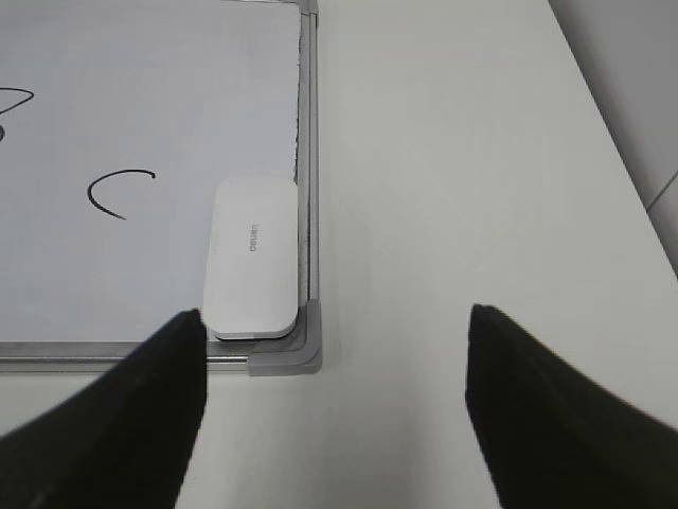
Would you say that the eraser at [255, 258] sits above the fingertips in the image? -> yes
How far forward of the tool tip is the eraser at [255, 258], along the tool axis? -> 21.5 centimetres
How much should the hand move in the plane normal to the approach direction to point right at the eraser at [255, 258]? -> 5.1 centimetres left; 8.6 centimetres down
